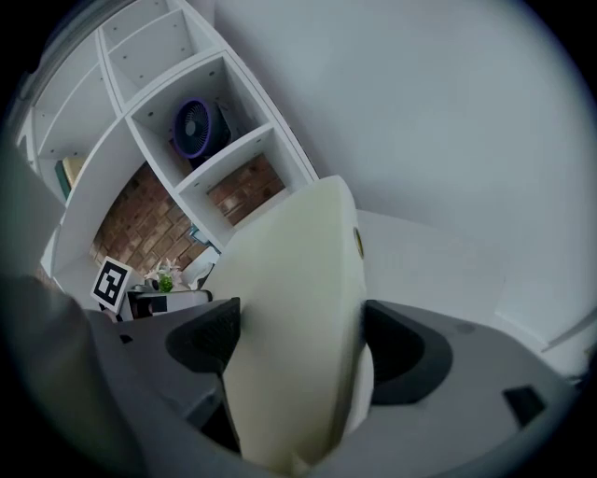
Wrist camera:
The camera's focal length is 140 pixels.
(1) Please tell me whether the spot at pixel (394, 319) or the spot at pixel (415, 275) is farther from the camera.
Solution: The spot at pixel (415, 275).
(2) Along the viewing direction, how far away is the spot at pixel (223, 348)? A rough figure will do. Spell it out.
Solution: Six centimetres.
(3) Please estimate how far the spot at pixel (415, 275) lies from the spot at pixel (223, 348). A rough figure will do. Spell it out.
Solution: Thirty centimetres.
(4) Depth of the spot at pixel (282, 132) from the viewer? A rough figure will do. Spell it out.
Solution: Twenty-seven centimetres.
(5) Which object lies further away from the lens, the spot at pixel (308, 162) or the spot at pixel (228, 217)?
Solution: The spot at pixel (228, 217).
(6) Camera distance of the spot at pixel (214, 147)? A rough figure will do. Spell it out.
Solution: Twenty-eight centimetres.
